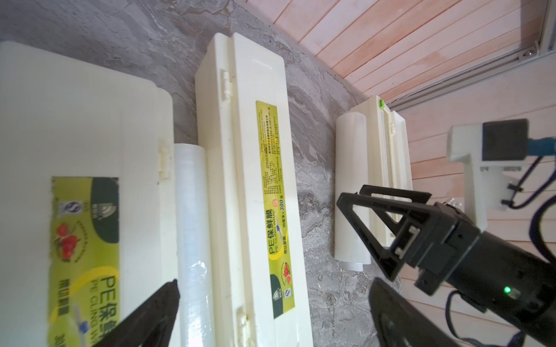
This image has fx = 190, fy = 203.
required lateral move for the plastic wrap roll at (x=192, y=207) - left
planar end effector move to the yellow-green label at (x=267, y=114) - left by 0.006 m / up by 0.049 m
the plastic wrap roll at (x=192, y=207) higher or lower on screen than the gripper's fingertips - higher
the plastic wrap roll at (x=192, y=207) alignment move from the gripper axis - left by 0.081 m / down by 0.026 m
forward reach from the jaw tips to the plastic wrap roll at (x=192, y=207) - 0.100 m
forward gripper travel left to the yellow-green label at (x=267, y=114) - 0.159 m
